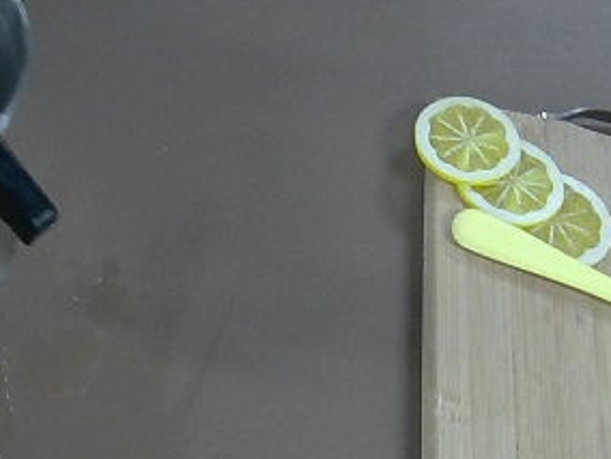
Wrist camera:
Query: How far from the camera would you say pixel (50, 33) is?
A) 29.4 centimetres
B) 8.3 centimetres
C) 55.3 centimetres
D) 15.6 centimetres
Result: C
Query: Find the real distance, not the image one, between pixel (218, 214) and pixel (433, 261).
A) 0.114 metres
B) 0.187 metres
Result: A
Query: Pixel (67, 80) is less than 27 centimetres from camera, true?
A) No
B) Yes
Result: A
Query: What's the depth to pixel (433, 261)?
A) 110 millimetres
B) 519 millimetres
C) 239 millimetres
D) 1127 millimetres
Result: B
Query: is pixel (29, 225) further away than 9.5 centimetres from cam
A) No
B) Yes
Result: B
